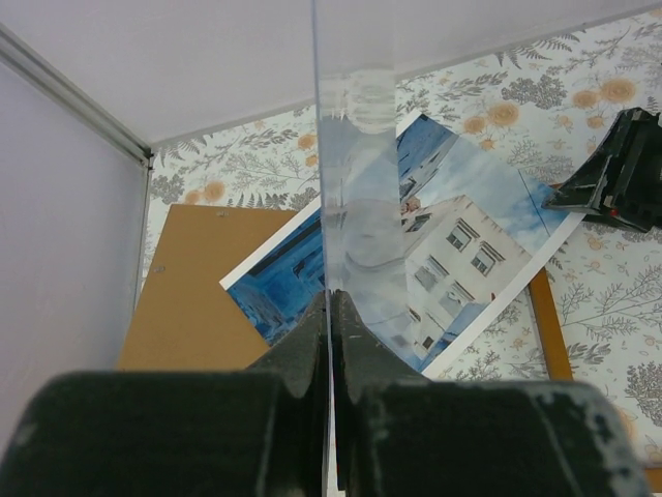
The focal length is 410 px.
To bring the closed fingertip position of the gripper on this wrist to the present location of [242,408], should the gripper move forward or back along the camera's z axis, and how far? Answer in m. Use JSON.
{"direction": "back", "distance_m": 0.117}

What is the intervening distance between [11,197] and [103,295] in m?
0.195

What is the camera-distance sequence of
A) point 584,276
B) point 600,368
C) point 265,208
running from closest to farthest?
point 600,368 < point 584,276 < point 265,208

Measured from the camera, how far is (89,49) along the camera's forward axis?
1.905ft

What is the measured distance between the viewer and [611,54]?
0.562 metres

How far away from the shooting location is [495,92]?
59.2 centimetres

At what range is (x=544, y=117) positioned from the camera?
0.558 metres

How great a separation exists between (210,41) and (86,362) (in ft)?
1.668

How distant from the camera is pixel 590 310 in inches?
18.11

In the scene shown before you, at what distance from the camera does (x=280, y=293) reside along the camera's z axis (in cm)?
56.9

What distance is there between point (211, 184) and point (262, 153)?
0.331 ft

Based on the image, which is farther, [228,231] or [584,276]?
[228,231]

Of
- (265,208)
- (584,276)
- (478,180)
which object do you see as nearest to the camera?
(584,276)

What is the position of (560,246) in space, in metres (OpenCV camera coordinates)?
(0.273, -0.003, 0.493)

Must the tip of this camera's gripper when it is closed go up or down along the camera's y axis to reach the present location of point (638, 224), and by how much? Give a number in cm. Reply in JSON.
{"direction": "up", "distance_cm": 4.4}

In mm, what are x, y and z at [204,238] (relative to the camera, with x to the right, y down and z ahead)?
(-212, -18, 646)

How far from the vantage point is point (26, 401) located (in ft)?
1.666

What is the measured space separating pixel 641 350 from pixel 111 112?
842 millimetres

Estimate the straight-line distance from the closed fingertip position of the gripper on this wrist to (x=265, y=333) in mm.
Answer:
428

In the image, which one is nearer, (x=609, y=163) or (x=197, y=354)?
(x=609, y=163)

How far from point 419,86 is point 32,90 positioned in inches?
22.83

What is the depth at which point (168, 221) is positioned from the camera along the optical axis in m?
0.680

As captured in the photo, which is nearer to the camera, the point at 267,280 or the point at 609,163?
the point at 609,163

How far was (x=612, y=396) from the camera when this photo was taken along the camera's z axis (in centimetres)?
42.5

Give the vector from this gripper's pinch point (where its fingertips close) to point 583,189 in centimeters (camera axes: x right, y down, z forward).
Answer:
(25.6, -8.1, 26.4)

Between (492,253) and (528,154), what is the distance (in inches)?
5.94

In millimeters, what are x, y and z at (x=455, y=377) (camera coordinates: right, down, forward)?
(139, 150, 475)
